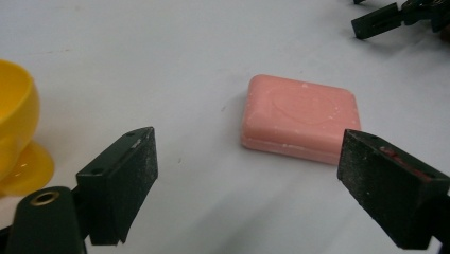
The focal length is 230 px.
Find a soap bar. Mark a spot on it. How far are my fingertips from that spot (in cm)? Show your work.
Where the fingertips would meet: pixel (244, 142), depth: about 11.4 cm
Soap bar: pixel (300, 113), depth: about 14.9 cm
Ahead = object depth - fingertip depth = 14.9 - 11.4 = 3.5 cm
Right of the fingertips: about 3.9 cm
Down from the fingertips: about -1.6 cm
Distance = sqrt(ahead^2 + right^2 + down^2) = sqrt(3.5^2 + 3.9^2 + (-1.6)^2) = 5.5 cm
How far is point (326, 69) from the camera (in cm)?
21.8
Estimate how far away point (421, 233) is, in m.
0.062
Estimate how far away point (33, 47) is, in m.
0.206
